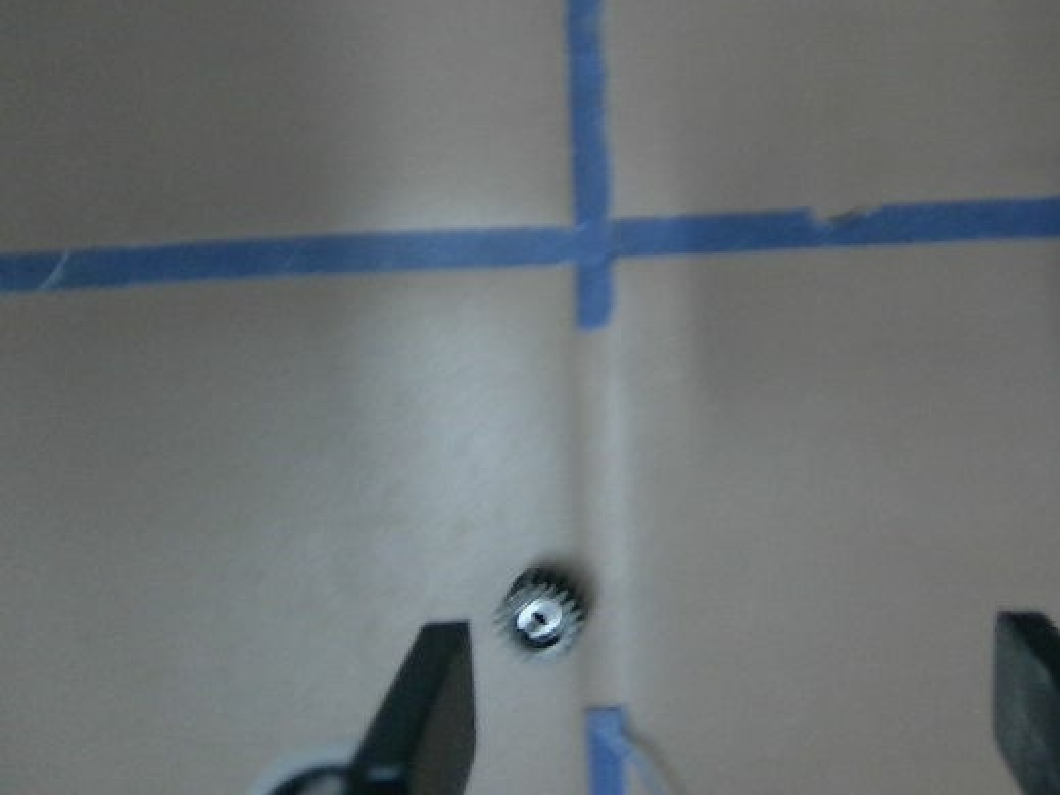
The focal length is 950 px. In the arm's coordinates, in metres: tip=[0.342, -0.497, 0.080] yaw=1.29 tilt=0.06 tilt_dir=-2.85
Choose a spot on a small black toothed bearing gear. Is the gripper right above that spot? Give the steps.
Small black toothed bearing gear: at (542, 612)
Going straight down, the gripper lands at: (716, 506)
Error right in the image ≈ -0.047 m
Error up in the image ≈ -0.028 m
Image right, in the arm's axes = (cos(yaw), sin(yaw)) = (cos(1.29), sin(1.29)) = (0.277, 0.961)
Image up, in the arm's axes = (-sin(yaw), cos(yaw)) = (-0.961, 0.277)
Move = error right × image right + error up × image up = -0.047 × (0.277, 0.961) + (-0.028) × (-0.961, 0.277) = (0.014, -0.053) m
New position = tip + move = (0.342, -0.497) + (0.014, -0.053) = (0.356, -0.550) m
Length of the move = √(0.014² + (-0.053)²) = 0.055 m
Lined up (within 0.02 m)? 0.055 ≥ 0.02, so no
